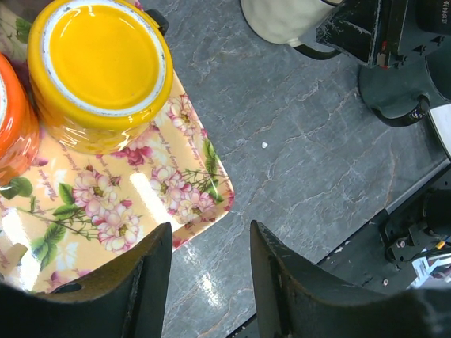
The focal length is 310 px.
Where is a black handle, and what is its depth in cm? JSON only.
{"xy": [421, 110], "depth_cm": 32.3}
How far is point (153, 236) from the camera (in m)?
0.12
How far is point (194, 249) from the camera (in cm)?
29.2
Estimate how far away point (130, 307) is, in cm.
7.5
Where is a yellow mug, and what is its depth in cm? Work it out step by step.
Location: (100, 57)
Opposite edges: (30, 77), (172, 77)
Apparent size = 172 − 30 = 142 px
Physical size ≈ 7.9 cm
Depth = focal length × physical size ÷ apparent size = 310 × 7.9 ÷ 142 = 17.2 cm
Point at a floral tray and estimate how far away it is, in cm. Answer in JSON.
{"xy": [78, 209], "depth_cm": 24.7}
